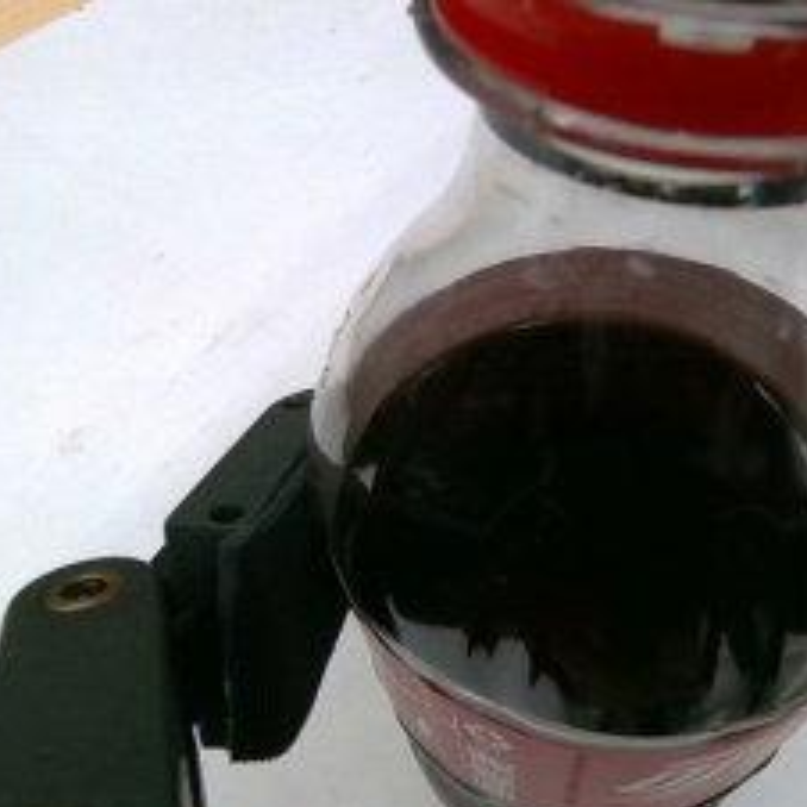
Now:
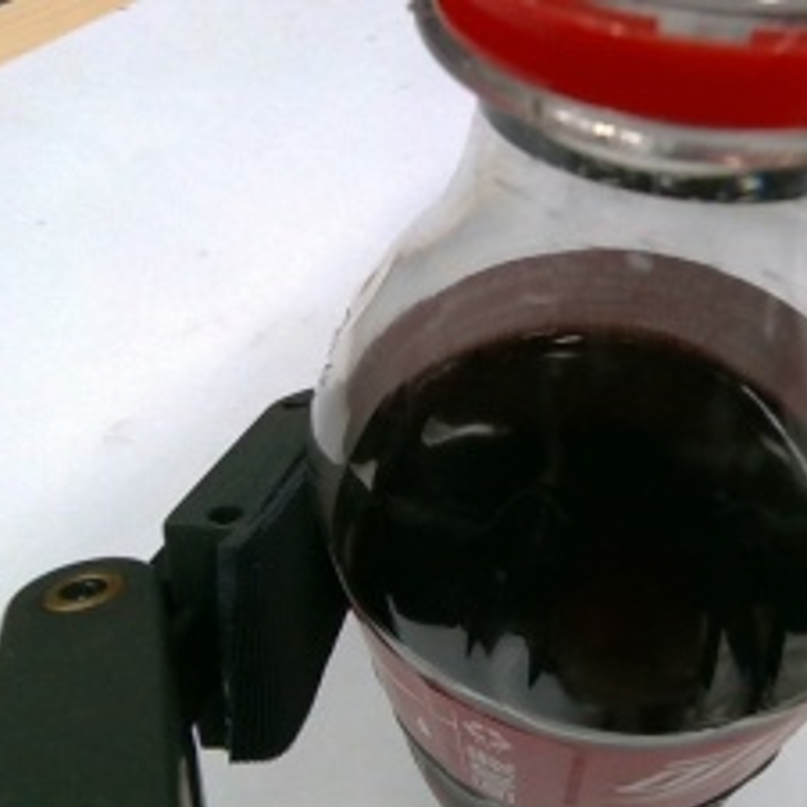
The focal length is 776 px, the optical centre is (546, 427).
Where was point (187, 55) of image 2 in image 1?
[146, 55]
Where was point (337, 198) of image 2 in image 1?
[296, 196]
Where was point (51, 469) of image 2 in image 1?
[7, 480]
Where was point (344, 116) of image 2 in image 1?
[304, 112]
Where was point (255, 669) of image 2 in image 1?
on the gripper
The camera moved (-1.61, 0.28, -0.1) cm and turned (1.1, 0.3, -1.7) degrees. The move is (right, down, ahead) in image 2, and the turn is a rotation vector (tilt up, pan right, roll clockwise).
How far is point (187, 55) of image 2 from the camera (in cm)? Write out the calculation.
Same point in image 1: (146, 55)
Lens distortion: small
With the camera's turn undone = (146, 55) rotated by (-1.1, -0.3, 1.7) degrees = (155, 61)
Shift in x = 155 - 187 = -32 px
Pixels from centre = 155 - 546 = -391 px
Depth = (focal length * move right - pixels from centre * move ahead) / shift = (776 * (-1.61) - (-391) * (-0.1)) / (-32) = (-1249.36 - 39.1) / (-32) = -1288.46 / (-32) = 40.3 cm
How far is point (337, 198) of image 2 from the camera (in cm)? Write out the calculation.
Same point in image 1: (296, 196)
Lens distortion: small
With the camera's turn undone = (296, 196) rotated by (-1.1, -0.3, 1.7) degrees = (300, 204)
Shift in x = 300 - 337 = -37 px
Pixels from centre = 300 - 546 = -246 px
Depth = (focal length * move right - pixels from centre * move ahead) / shift = (776 * (-1.61) - (-246) * (-0.1)) / (-37) = (-1249.36 - 24.6) / (-37) = -1273.96 / (-37) = 34.4 cm
